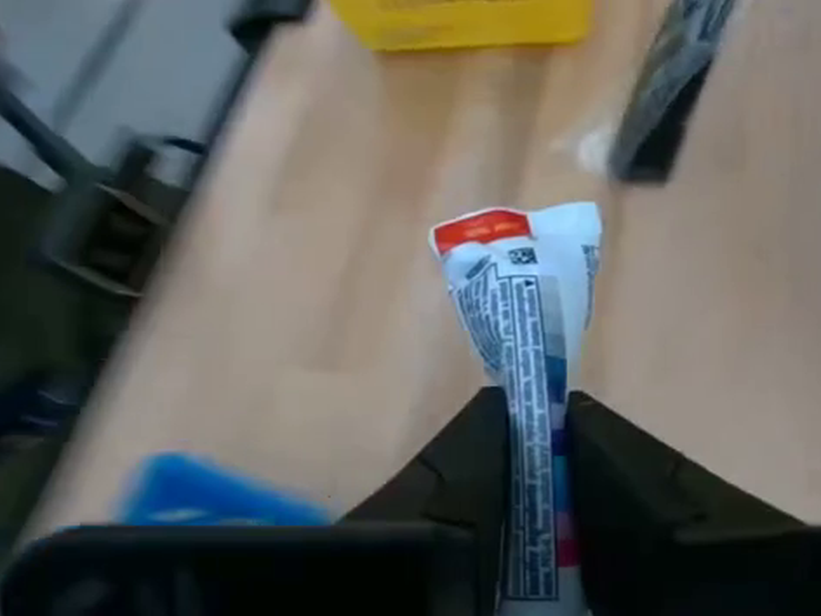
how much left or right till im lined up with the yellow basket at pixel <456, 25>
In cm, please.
Left by 2.0 centimetres
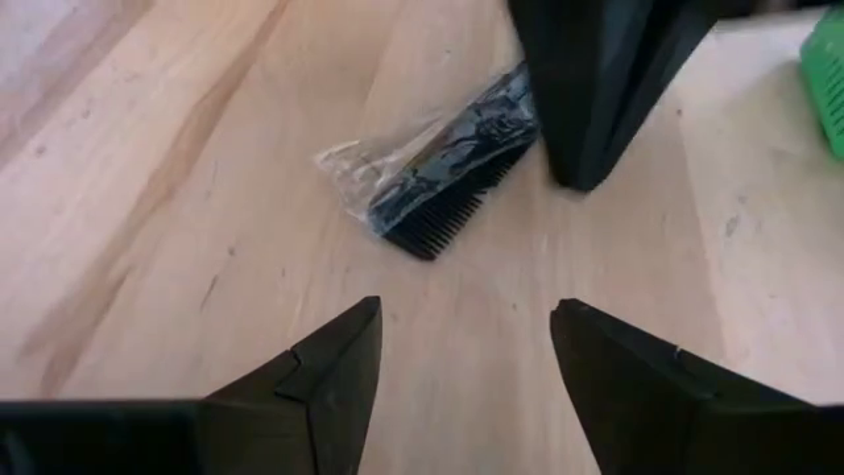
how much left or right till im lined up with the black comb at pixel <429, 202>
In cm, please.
Left by 0.9 centimetres
